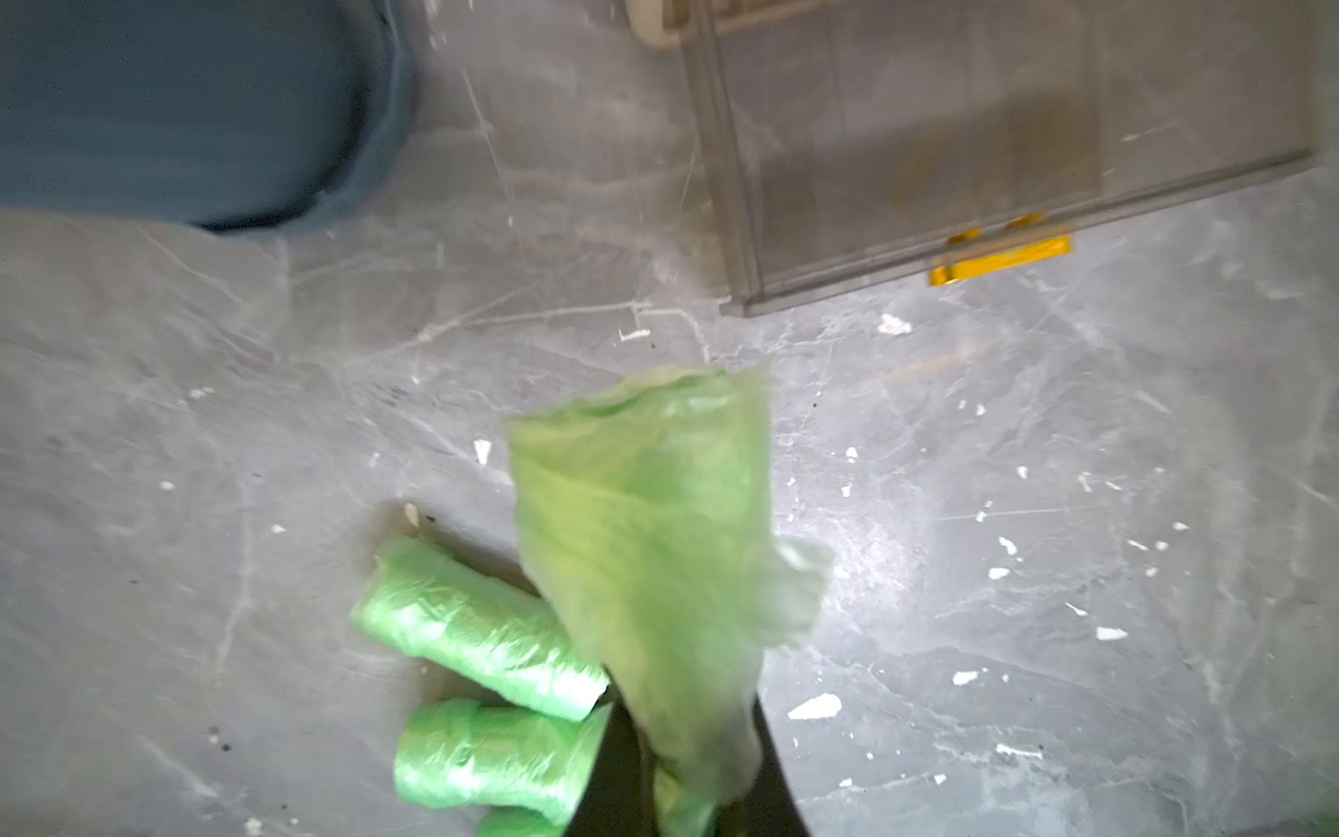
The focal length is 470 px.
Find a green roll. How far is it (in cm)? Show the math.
Position in the image: (439, 612)
Edge pixels: (373, 576), (605, 690)
Size in pixels = sqrt((605 - 373)^2 + (690 - 576)^2) = 258 px
True size ≈ 10.5 cm
Distance = focal length * true size / size in pixels = 470 * 10.5 / 258 = 19.1 cm
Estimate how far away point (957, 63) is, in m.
0.202
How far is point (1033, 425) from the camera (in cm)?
22.4
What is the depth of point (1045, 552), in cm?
23.2
